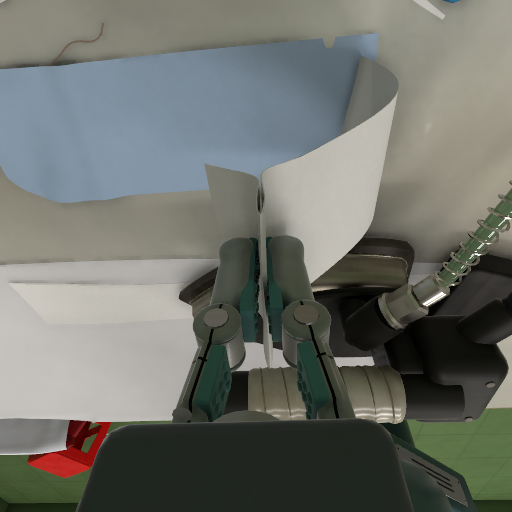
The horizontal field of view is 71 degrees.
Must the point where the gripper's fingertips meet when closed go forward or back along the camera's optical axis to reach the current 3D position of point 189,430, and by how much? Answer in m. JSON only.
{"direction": "back", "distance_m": 0.082}

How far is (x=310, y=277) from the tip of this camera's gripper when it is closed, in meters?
0.045

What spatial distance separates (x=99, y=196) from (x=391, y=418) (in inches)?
9.81

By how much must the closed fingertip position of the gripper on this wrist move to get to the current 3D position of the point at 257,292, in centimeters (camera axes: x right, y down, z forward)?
(-0.2, 0.6, -0.6)

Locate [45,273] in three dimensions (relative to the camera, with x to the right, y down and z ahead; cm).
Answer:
(-18.8, 1.6, 32.0)

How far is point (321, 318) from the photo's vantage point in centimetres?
9.2

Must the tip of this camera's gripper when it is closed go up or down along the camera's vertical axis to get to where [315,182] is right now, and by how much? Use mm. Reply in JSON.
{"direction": "up", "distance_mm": 32}

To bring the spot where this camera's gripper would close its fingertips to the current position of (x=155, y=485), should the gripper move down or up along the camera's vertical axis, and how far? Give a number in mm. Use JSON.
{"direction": "down", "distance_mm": 16}

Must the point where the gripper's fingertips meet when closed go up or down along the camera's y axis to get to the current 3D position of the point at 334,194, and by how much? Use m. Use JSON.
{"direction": "up", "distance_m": 0.030}

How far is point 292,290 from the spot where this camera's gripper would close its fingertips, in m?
0.021

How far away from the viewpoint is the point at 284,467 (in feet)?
0.113

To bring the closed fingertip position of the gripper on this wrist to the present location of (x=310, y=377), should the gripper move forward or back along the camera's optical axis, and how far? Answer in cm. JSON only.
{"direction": "back", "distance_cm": 4.0}

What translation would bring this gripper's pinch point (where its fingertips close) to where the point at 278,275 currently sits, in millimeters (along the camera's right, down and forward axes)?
(5, 0, -14)

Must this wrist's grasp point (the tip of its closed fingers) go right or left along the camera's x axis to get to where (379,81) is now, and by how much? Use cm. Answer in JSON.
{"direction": "right", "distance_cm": 6.5}

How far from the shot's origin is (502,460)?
7.716 ft

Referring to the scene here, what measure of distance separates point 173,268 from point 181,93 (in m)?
0.146

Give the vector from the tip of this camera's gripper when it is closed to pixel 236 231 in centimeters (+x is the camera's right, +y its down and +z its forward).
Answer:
(-0.9, -1.5, 1.3)

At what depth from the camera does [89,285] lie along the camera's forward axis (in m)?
0.326

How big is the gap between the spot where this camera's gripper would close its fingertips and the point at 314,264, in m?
0.043

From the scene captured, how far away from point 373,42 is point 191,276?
220 millimetres
